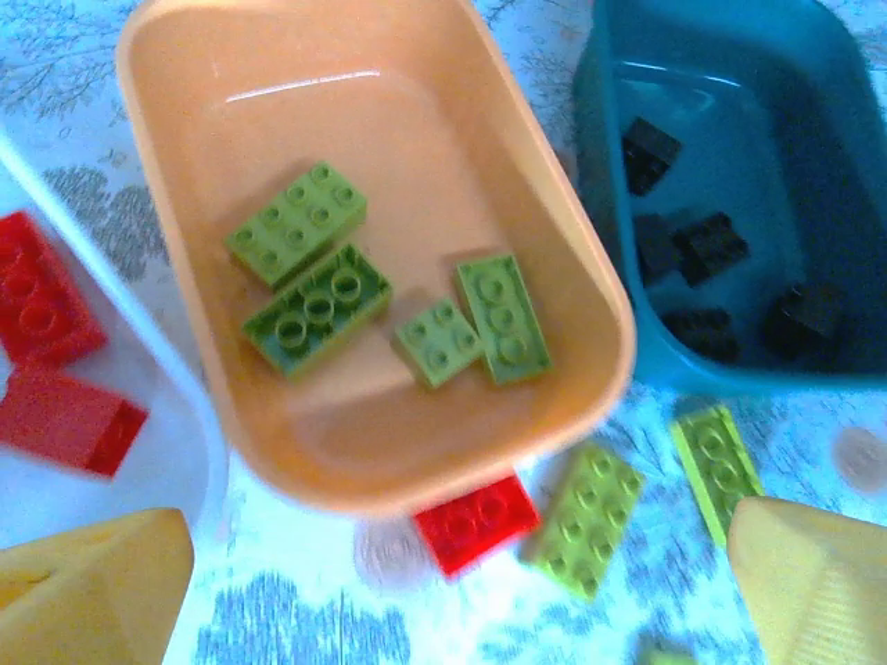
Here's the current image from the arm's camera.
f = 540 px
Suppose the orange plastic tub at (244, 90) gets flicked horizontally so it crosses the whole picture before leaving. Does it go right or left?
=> Right
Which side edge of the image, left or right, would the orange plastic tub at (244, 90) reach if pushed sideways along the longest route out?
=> Right
